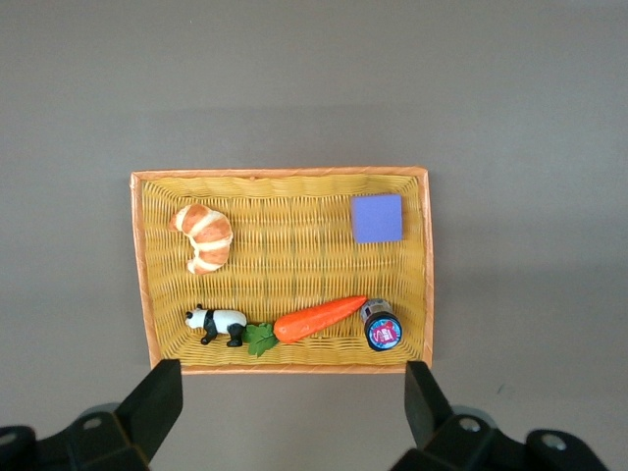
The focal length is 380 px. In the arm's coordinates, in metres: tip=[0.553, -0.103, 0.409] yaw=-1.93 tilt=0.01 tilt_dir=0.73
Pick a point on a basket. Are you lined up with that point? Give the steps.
Basket: pixel (295, 257)
Spot straight below the gripper: (312, 258)
Offset right in the image ≈ -0.025 m
Offset up in the image ≈ 0.000 m
Image right, in the arm's axes = (cos(yaw), sin(yaw)) = (cos(-1.93), sin(-1.93)) = (-0.352, -0.936)
Image up, in the arm's axes = (-sin(yaw), cos(yaw)) = (0.936, -0.352)
Move = offset right × image right + offset up × image up = -0.025 × (-0.352, -0.936) + 0.000 × (0.936, -0.352) = (0.009, 0.023) m
New position = tip + move = (0.553, -0.103) + (0.009, 0.023) = (0.562, -0.080) m
Length of the move = √(0.009² + 0.023²) = 0.025 m
Lined up (within 0.02 m)? 0.025 ≥ 0.02, so no
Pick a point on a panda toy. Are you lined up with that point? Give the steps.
Panda toy: pixel (219, 321)
Spot straight below the gripper: (312, 258)
Offset right in the image ≈ -0.136 m
Offset up in the image ≈ -0.087 m
Image right, in the arm's axes = (cos(yaw), sin(yaw)) = (cos(-1.93), sin(-1.93)) = (-0.352, -0.936)
Image up, in the arm's axes = (-sin(yaw), cos(yaw)) = (0.936, -0.352)
Move = offset right × image right + offset up × image up = -0.136 × (-0.352, -0.936) + (-0.087) × (0.936, -0.352) = (-0.034, 0.158) m
New position = tip + move = (0.553, -0.103) + (-0.034, 0.158) = (0.519, 0.055) m
Length of the move = √((-0.034)² + 0.158²) = 0.162 m
Lined up (within 0.02 m)? 0.162 ≥ 0.02, so no
